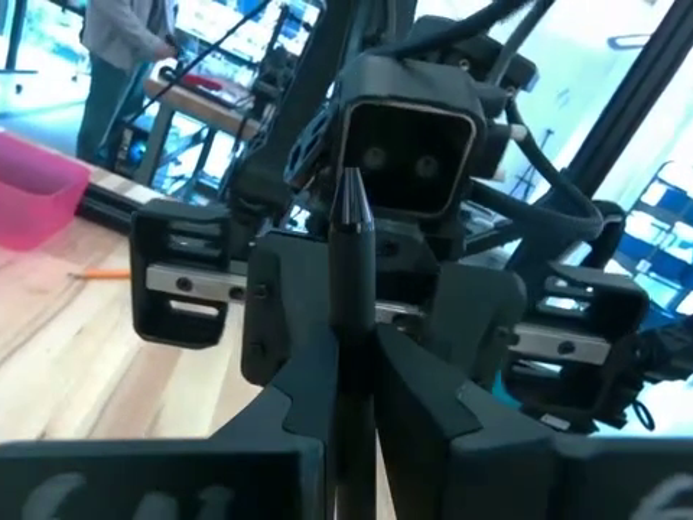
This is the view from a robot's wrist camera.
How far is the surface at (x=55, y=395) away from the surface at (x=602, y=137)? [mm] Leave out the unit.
607

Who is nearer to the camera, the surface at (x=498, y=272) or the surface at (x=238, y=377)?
surface at (x=498, y=272)

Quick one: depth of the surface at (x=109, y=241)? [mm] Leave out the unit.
531

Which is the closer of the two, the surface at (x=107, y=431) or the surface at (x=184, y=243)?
surface at (x=184, y=243)

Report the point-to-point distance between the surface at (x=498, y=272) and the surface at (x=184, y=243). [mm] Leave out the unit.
113

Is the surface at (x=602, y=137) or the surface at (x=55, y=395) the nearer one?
surface at (x=55, y=395)

